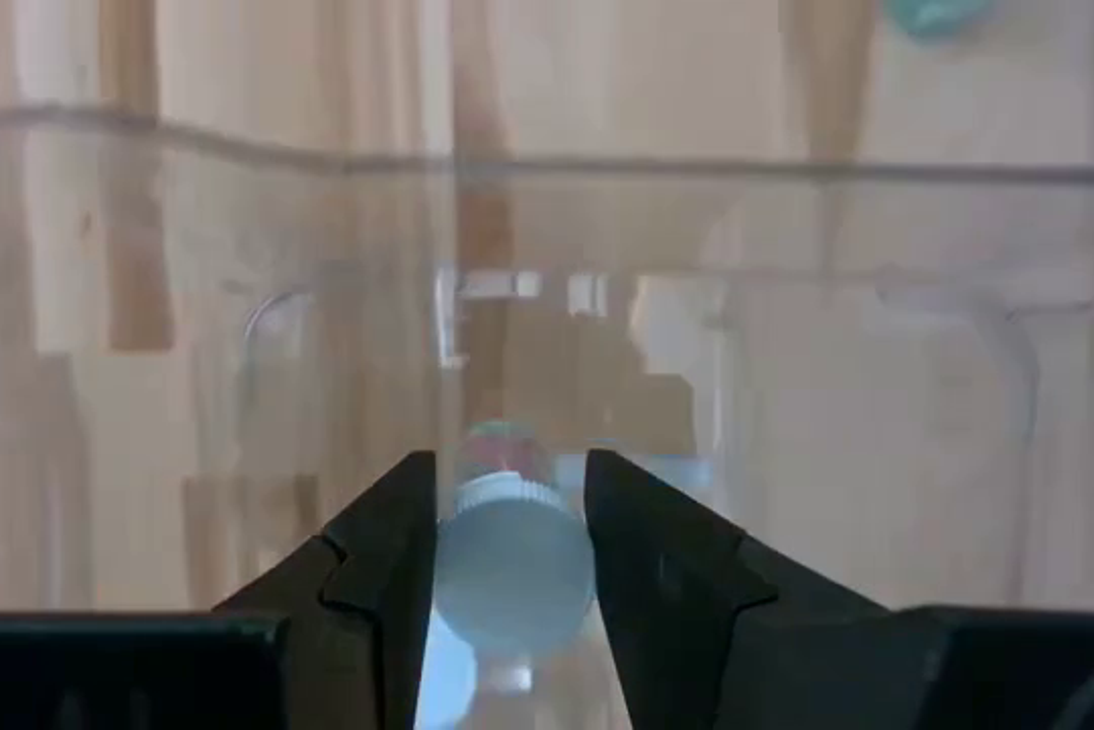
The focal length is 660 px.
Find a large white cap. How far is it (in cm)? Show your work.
Position in the image: (515, 548)
Edge pixels: (510, 654), (519, 474)
Apparent size = sqrt((519 - 510)^2 + (654 - 474)^2) = 180 px
Real size ≈ 2.6 cm
Distance from the camera = focal length * real size / apparent size = 660 * 2.6 / 180 = 9.5 cm
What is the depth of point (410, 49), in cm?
18.8
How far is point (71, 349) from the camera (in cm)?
19.7
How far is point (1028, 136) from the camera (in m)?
0.180
